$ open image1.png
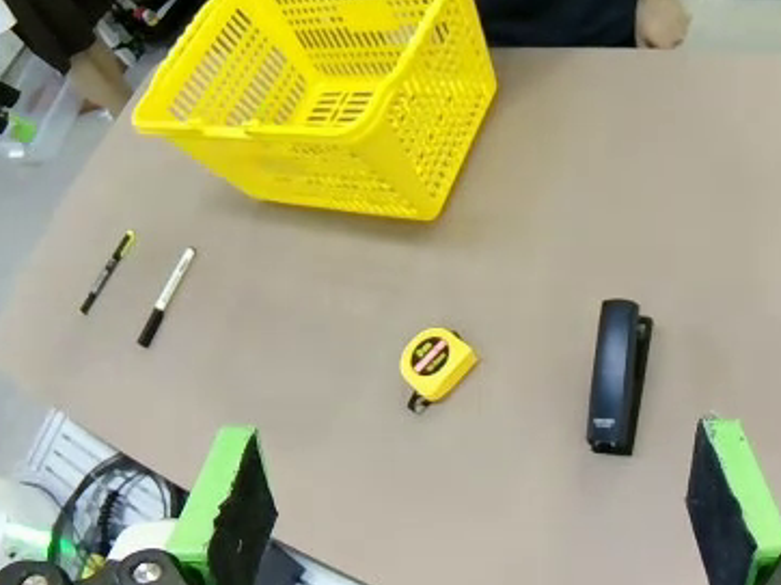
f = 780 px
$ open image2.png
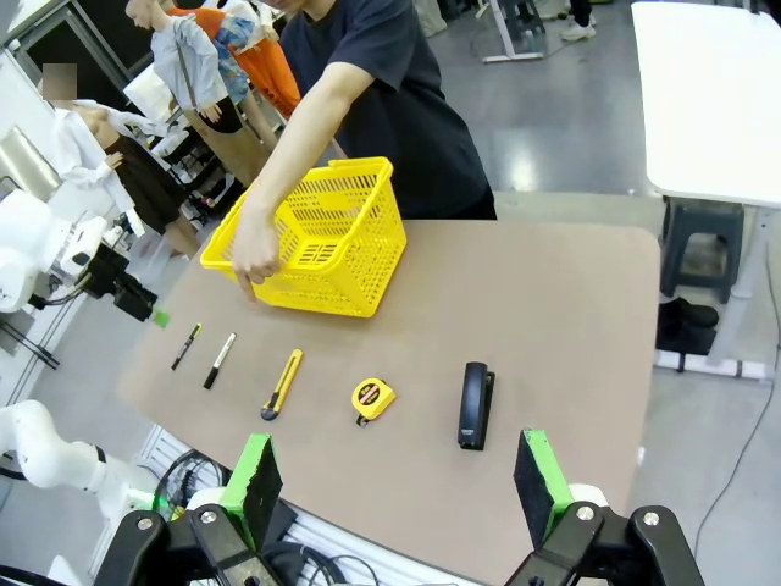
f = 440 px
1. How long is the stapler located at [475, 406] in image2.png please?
about 0.120 meters
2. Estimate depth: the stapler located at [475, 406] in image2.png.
about 0.574 meters
